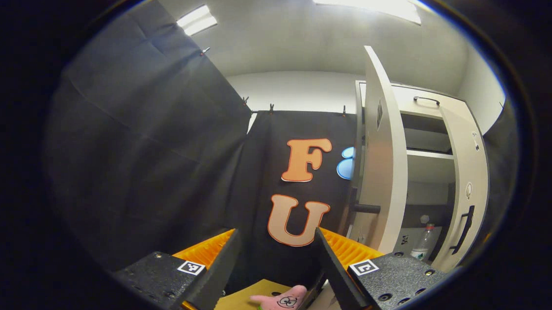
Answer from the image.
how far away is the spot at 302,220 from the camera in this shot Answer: Approx. 0.697 meters.
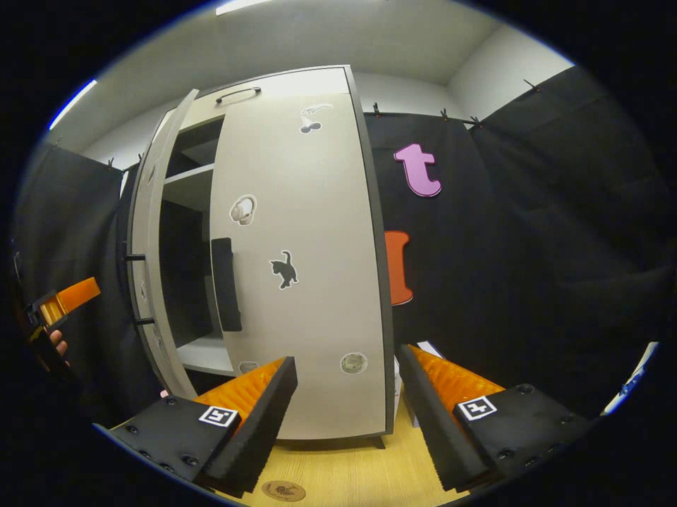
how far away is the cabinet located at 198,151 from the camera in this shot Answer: Approx. 0.484 meters.
